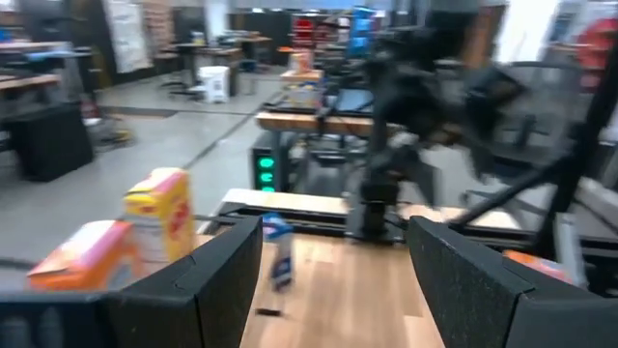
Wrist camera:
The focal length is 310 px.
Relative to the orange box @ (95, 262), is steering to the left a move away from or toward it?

Toward

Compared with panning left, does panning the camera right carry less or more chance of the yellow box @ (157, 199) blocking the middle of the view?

Less

